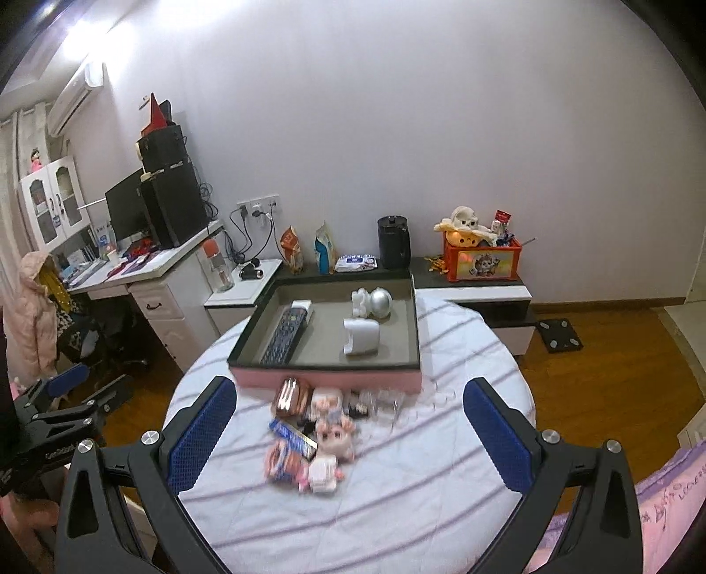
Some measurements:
> In this picture, how far from the camera is the blue bar seen at [294, 437]? Reply in plain English.
The blue bar seen at [294, 437] has a depth from the camera of 0.308 metres.
> For this image, is the camera closer to the black kettle seen at [394, 242] or not, when compared with the striped cloth seen at [397, 477]?
no
> How far away does the orange toy box seen at [481, 261] sit from the point where this was shot? Reply in plain English.
The estimated depth of the orange toy box seen at [481, 261] from the camera is 1.013 metres.
> which is deeper the copper cylinder seen at [289, 396] or the black remote seen at [285, 337]
Reply in plain English.
Of the pair the copper cylinder seen at [289, 396] and the black remote seen at [285, 337], the one farther out is the black remote.
> Could you check if the pink-sided tray seen at [327, 379] is closer to the camera than 0.2 metres?
no
